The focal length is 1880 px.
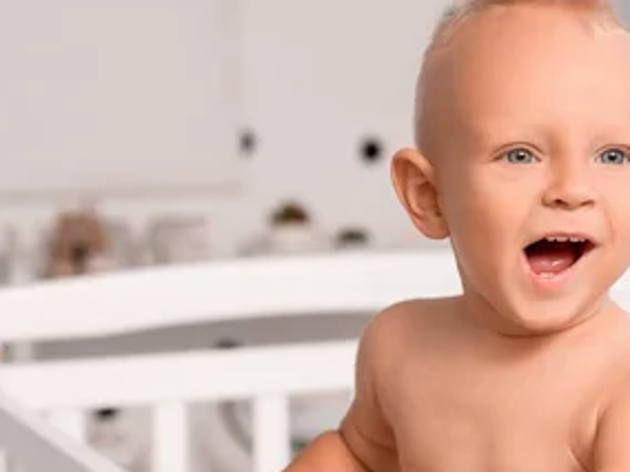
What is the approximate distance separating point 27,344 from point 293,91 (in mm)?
715

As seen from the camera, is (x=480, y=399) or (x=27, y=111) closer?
(x=480, y=399)

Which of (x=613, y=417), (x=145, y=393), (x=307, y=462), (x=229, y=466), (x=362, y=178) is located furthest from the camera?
(x=362, y=178)

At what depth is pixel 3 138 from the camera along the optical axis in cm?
292

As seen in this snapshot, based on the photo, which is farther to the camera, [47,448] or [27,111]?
[27,111]

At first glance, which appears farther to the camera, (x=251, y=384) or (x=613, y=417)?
(x=251, y=384)

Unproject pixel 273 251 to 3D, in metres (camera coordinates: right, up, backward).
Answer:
(-0.06, -0.02, -2.90)

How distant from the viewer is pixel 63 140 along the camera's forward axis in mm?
2951

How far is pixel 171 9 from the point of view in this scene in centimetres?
299

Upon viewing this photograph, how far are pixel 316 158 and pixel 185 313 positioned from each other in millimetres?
1234

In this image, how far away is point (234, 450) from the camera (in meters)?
2.65

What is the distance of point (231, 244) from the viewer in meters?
3.06

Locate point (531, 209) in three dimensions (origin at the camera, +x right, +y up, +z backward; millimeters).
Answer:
(110, 14, -952)

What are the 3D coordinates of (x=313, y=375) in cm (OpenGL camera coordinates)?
(0, -14, -188)

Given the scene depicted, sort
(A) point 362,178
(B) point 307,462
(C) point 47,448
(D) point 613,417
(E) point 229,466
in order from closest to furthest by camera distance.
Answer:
(D) point 613,417, (B) point 307,462, (C) point 47,448, (E) point 229,466, (A) point 362,178

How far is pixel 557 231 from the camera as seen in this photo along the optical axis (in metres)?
0.95

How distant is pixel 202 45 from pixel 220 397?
125 cm

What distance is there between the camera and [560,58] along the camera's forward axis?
3.13 feet

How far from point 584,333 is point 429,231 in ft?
0.34

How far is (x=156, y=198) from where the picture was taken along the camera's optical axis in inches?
119

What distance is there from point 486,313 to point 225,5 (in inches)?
80.1

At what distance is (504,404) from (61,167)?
78.8 inches

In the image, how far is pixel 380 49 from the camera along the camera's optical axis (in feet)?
10.3
